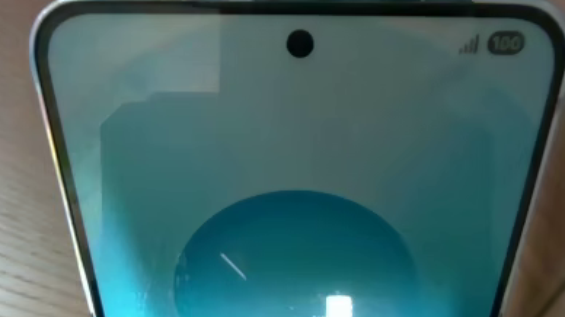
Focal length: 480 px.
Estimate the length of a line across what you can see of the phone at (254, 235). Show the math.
Real span ~ 7.1 cm
Opposite edges: (73, 235), (520, 235)
Span in the image = 520 - 73 = 447 px
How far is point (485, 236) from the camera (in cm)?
7.3
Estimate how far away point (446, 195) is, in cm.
7.0
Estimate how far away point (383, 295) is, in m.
0.079
